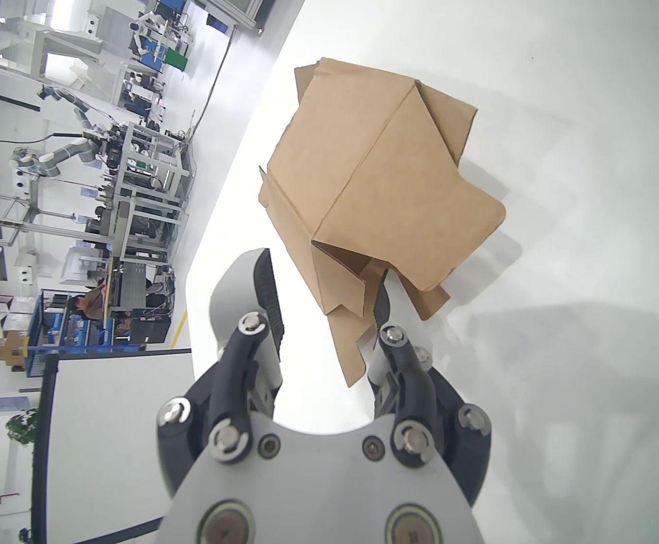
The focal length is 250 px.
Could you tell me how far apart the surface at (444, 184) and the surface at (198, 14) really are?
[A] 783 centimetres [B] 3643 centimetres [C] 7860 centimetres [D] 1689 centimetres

[A]

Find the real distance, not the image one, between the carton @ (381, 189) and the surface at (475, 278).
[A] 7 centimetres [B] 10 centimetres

[A]

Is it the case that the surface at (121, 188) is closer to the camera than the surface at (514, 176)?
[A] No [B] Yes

[A]

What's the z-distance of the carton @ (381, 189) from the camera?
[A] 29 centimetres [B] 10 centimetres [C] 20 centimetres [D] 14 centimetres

[B]

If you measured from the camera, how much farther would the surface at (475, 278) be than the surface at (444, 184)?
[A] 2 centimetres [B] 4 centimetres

[B]

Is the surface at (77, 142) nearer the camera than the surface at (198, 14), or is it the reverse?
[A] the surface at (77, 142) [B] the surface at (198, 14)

[A]

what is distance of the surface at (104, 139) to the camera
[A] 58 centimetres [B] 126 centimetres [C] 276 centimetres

[C]

